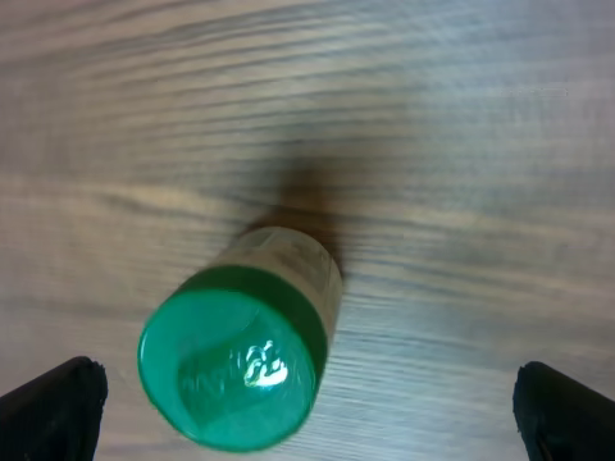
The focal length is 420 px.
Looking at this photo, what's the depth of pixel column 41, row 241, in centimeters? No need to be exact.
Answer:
25
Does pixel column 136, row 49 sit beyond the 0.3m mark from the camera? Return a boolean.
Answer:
false
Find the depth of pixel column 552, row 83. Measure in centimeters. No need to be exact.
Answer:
18
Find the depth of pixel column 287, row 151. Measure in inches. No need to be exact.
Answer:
8
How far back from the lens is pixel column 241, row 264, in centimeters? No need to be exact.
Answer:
15
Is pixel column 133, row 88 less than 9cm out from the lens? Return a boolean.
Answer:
false
